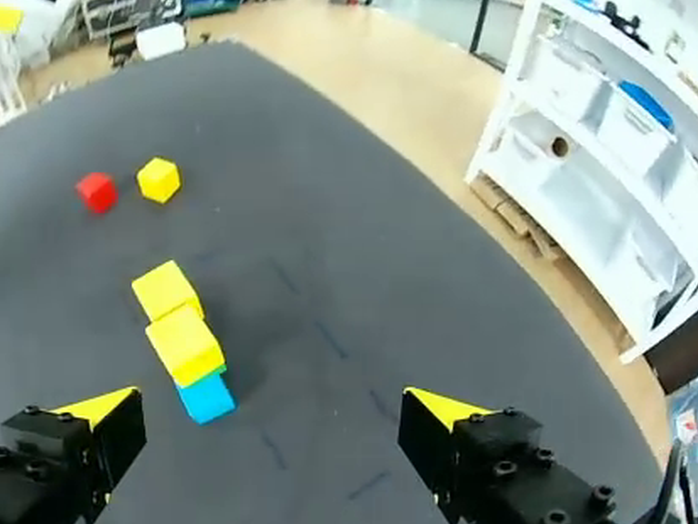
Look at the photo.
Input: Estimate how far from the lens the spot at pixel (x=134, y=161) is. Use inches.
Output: 14.5in
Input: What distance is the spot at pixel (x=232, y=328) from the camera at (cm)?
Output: 26.8cm
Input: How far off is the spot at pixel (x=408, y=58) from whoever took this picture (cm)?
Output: 252.4cm
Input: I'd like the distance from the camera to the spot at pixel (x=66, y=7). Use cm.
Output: 200.9cm
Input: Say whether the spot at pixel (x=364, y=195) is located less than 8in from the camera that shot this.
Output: no
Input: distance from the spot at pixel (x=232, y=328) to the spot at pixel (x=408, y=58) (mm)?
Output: 2879mm
